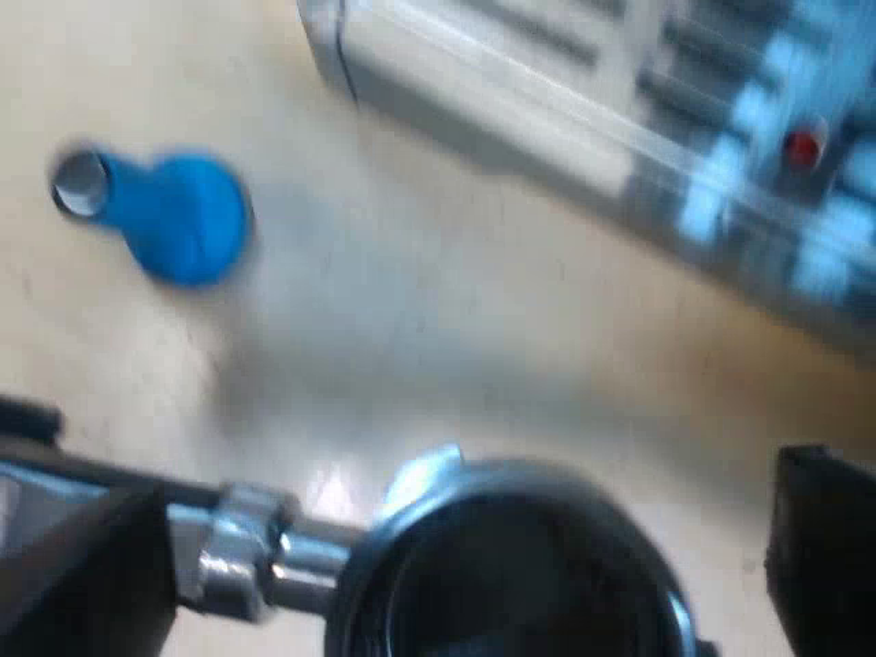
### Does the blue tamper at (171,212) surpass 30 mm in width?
yes

